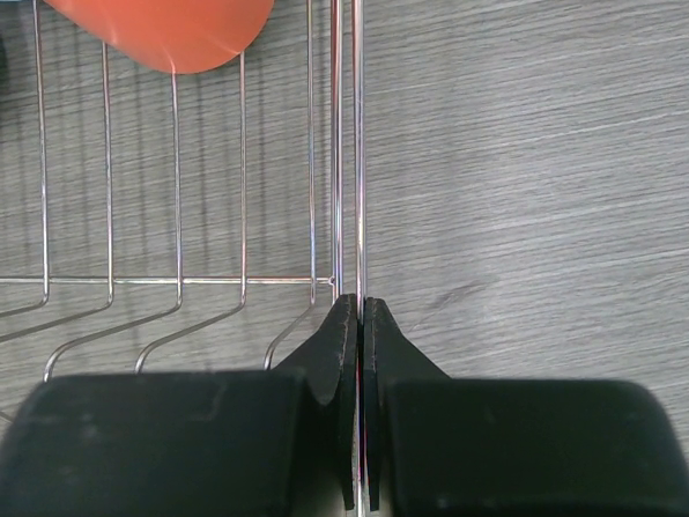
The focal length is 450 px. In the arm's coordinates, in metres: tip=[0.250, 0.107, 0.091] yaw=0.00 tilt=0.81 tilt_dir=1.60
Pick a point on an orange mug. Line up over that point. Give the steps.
Orange mug: at (176, 23)
Where the gripper would land: (371, 279)
Offset right in the picture ≈ -0.068 m
Offset up in the picture ≈ 0.099 m
Picture right, in the arm's axes = (cos(yaw), sin(yaw)) = (cos(0.00), sin(0.00)) = (1.000, 0.000)
Picture up, in the arm's axes = (-sin(yaw), cos(yaw)) = (0.000, 1.000)
Move = offset right × picture right + offset up × picture up = -0.068 × (1.000, 0.000) + 0.099 × (0.000, 1.000) = (-0.068, 0.099) m
New position = tip + move = (0.250, 0.107) + (-0.068, 0.099) = (0.182, 0.206) m
Length of the move = √((-0.068)² + 0.099²) = 0.120 m
Lined up before moving (within 0.02 m)? 0.120 ≥ 0.02, so no
